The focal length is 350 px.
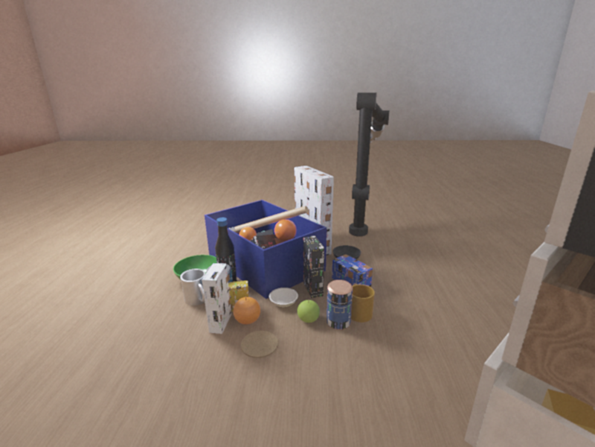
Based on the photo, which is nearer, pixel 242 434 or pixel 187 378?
pixel 242 434

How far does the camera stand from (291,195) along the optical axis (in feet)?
6.643

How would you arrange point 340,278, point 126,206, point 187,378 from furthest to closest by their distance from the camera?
1. point 126,206
2. point 340,278
3. point 187,378

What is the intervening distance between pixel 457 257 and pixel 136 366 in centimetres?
112.5

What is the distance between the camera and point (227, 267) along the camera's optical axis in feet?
3.453

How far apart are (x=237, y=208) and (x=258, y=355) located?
2.141 feet

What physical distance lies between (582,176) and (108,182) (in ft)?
8.354

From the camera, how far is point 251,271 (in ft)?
3.645

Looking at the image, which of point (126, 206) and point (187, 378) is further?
point (126, 206)

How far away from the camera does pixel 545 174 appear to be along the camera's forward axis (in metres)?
2.390

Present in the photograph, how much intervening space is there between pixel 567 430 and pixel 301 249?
2.801ft

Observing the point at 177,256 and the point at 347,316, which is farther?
the point at 177,256

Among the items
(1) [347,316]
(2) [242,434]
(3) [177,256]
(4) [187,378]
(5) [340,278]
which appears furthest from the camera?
(3) [177,256]

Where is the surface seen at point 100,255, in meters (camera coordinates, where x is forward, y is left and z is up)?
(1.360, 0.771, -0.126)

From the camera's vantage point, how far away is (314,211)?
4.243ft

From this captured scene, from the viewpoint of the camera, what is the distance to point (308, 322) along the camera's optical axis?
96.3 cm

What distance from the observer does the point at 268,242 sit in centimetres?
118.2

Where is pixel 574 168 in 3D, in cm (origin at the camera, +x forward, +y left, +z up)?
(25.1, -19.9, 3.9)

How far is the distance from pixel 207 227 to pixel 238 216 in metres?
0.140

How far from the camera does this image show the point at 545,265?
11.08 inches

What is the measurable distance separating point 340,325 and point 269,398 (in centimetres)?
27.7

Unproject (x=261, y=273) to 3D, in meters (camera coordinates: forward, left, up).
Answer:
(1.065, 0.110, -0.153)

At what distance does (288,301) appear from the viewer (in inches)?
42.04
